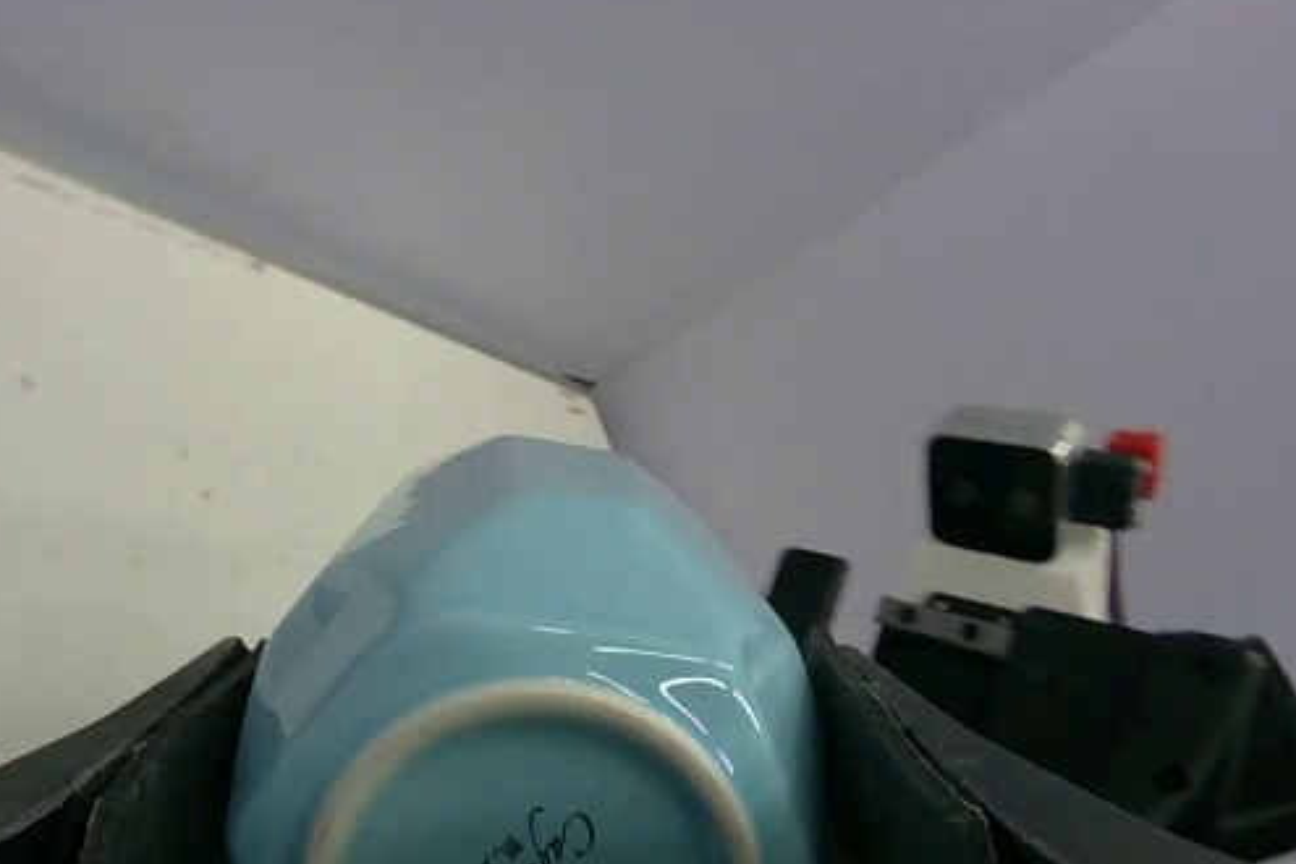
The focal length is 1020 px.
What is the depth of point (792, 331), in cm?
102.2
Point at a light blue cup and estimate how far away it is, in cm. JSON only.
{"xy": [527, 812], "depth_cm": 9.7}
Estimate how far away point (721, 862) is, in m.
0.098
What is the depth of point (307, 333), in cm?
72.2
